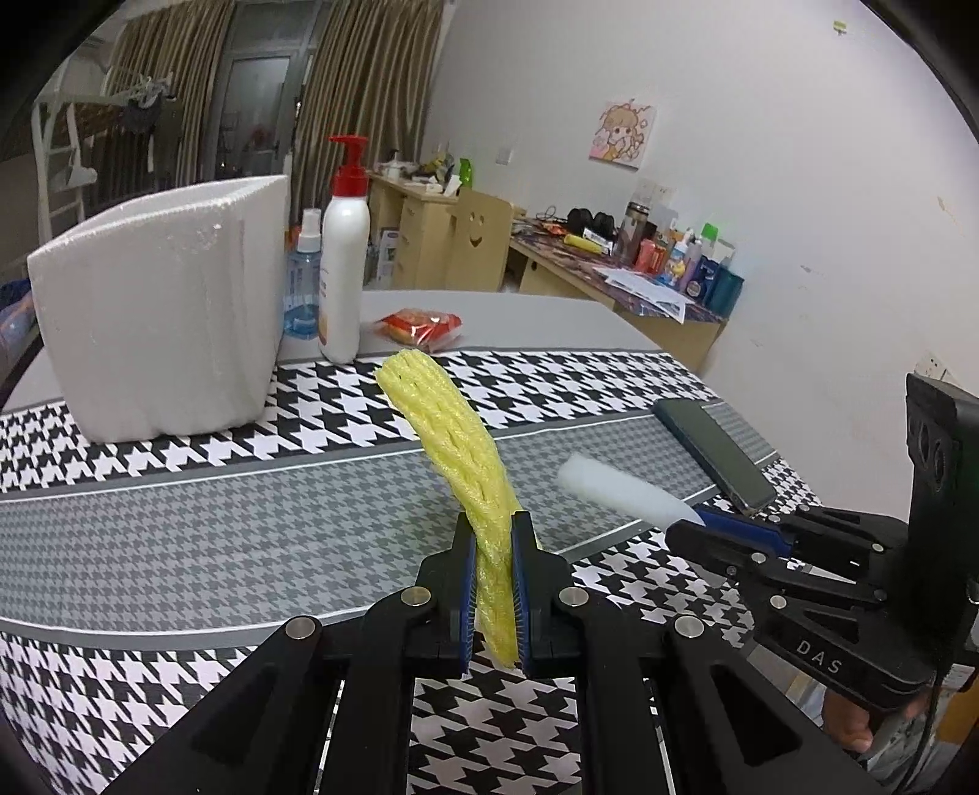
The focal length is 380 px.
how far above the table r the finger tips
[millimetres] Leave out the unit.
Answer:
77
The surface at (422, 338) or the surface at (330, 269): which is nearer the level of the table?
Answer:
surface at (422, 338)
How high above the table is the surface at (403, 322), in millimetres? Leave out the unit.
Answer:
19
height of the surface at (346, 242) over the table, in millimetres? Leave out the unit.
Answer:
109
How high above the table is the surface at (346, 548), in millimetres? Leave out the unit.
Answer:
0
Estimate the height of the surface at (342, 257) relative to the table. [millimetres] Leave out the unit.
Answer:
97
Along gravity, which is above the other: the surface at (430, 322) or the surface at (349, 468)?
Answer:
surface at (430, 322)
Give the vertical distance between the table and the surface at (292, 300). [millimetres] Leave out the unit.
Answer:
34
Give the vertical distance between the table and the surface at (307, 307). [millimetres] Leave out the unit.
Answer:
29
